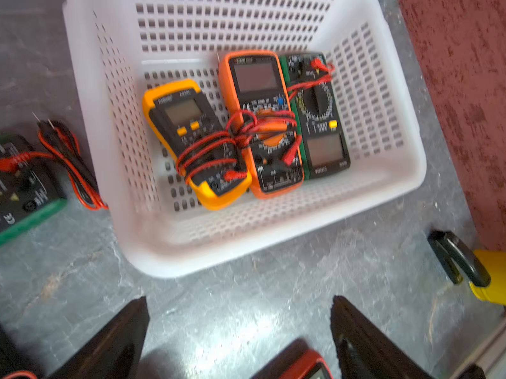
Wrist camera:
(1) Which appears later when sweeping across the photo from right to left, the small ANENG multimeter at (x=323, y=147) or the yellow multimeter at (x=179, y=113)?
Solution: the yellow multimeter
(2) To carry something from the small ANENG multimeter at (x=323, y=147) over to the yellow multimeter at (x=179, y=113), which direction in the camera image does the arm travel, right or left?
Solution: left
